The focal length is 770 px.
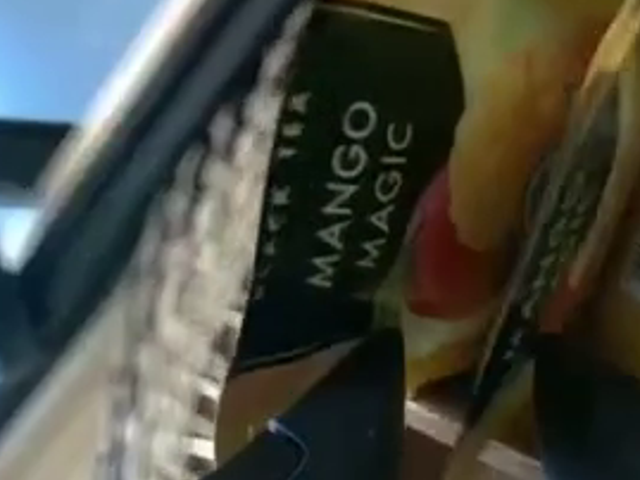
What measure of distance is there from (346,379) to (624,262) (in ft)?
0.162

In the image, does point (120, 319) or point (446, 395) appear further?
point (120, 319)

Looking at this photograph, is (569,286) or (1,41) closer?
(569,286)

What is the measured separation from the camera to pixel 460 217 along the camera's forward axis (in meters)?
0.098

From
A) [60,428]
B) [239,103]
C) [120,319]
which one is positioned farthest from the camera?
[60,428]

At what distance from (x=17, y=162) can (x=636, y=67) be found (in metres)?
0.198

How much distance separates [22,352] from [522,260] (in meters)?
0.163

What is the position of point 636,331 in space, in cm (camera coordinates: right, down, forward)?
(4.6, 1.3, 10.7)

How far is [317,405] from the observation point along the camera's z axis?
80 mm

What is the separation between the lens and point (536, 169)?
0.327ft

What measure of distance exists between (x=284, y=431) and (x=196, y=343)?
0.447 feet

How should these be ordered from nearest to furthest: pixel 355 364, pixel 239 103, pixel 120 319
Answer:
pixel 355 364 → pixel 239 103 → pixel 120 319

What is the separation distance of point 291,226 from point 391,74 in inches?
0.83

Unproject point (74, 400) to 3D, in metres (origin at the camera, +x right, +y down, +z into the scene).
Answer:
(-0.072, 0.048, 0.240)

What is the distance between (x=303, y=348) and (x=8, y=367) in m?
0.148

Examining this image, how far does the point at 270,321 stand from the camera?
0.312 feet

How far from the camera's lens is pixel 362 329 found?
0.099 metres

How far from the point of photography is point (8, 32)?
1595 millimetres

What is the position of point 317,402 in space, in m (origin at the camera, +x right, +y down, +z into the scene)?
(0.000, 0.017, 0.081)

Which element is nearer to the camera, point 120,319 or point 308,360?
point 308,360

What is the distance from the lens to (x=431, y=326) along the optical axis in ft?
0.337

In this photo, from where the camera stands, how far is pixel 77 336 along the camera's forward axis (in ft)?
0.764

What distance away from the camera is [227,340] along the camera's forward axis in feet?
0.667
